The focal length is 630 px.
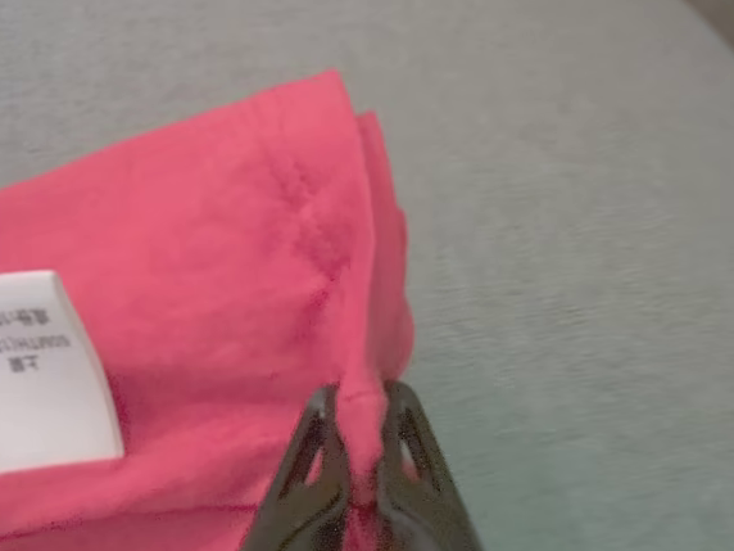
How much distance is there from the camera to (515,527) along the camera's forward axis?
0.581ft

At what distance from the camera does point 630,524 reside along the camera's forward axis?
0.18 meters

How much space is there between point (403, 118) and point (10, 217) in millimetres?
150

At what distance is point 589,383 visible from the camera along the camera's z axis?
8.11 inches

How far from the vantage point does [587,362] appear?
0.688 ft

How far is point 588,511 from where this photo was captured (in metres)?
0.18

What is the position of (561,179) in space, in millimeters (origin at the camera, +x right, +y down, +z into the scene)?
(77, -38, 257)

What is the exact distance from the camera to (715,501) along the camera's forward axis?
0.629 feet

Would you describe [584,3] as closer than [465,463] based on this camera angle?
No

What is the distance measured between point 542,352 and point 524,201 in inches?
2.56

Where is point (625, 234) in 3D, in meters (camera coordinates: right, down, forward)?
(0.098, -0.015, 0.245)

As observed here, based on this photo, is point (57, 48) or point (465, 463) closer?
point (465, 463)

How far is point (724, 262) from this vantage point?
0.25 meters

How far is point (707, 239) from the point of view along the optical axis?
9.93 inches

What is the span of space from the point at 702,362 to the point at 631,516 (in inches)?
2.53

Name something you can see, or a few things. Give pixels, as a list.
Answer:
- white care label (23, 371)

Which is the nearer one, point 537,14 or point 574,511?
point 574,511

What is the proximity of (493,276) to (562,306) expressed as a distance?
0.03 meters
